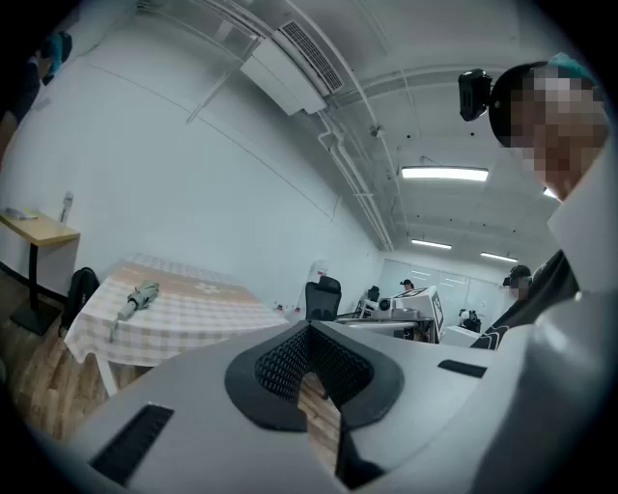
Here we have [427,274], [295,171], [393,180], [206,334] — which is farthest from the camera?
[427,274]

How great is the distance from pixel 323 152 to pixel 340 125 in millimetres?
739

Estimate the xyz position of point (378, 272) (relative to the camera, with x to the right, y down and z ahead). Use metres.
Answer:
(2.619, 0.948, 5.168)

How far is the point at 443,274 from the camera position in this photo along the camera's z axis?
3.743 meters

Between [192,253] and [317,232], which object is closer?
[192,253]

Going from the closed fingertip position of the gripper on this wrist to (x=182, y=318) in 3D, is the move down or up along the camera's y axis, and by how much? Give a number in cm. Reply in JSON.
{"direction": "down", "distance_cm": 24.3}

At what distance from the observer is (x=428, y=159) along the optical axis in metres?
1.872

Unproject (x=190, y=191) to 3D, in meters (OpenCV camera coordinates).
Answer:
(-1.106, -0.528, 1.094)

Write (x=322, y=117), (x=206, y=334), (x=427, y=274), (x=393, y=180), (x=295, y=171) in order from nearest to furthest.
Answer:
(x=206, y=334)
(x=322, y=117)
(x=295, y=171)
(x=393, y=180)
(x=427, y=274)

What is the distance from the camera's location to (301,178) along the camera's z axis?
2.056 m

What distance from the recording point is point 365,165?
2.284 meters

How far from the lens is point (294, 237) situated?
212.6 cm

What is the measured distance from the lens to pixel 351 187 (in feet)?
8.215

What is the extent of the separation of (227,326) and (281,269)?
4.870 feet

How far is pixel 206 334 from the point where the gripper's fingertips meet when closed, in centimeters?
63.5

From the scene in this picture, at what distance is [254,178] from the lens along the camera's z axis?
1.543 meters

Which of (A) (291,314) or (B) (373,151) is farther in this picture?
(B) (373,151)

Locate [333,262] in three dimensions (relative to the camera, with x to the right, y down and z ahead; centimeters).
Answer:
(52.1, 32.3, 302.2)

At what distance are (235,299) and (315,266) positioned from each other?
66.76 inches

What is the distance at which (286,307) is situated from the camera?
1899mm

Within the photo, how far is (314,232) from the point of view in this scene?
243.3 centimetres

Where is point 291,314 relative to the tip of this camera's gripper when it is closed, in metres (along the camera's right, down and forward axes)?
(-0.248, 0.852, 1.757)

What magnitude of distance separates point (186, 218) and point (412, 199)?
14.993ft

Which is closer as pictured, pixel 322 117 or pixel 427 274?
pixel 322 117

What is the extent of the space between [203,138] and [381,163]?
10.543 ft

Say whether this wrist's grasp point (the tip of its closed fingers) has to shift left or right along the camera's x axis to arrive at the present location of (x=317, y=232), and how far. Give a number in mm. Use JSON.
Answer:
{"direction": "right", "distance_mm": 136}

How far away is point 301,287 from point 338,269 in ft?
3.697
